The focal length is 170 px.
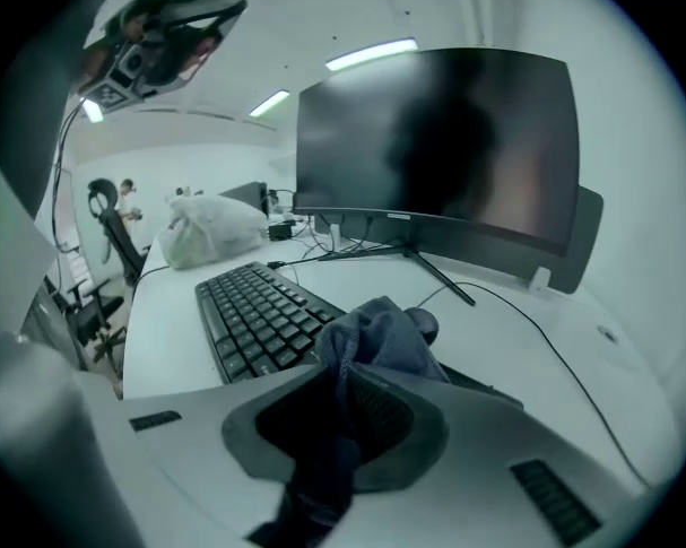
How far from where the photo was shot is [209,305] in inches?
7.80

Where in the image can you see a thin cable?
(541, 331)

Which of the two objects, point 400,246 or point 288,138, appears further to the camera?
point 288,138

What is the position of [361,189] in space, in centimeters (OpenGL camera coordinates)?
(3.9, 18.4, -34.8)

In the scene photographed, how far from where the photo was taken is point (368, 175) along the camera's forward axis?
32.9 cm

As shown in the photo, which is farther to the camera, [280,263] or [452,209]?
[280,263]

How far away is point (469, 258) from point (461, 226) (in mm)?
160

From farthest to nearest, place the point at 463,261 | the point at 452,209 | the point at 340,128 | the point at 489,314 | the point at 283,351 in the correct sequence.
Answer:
1. the point at 463,261
2. the point at 340,128
3. the point at 452,209
4. the point at 489,314
5. the point at 283,351

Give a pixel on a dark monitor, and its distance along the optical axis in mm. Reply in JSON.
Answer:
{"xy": [443, 136], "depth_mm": 222}

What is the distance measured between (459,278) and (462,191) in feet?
0.553

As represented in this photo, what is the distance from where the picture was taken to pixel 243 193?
2.750 feet

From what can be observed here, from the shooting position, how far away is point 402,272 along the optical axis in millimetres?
337

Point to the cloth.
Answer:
[375, 339]

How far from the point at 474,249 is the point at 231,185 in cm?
480.5

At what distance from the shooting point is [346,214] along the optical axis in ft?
1.289

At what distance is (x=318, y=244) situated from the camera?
53.4 cm

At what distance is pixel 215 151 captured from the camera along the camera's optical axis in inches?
116.25

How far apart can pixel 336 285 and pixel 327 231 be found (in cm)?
35.1

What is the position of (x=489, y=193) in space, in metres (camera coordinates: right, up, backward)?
(0.237, 0.132, -0.213)

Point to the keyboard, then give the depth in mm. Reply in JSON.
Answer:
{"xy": [252, 310], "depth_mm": 189}

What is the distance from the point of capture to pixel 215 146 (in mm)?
2905
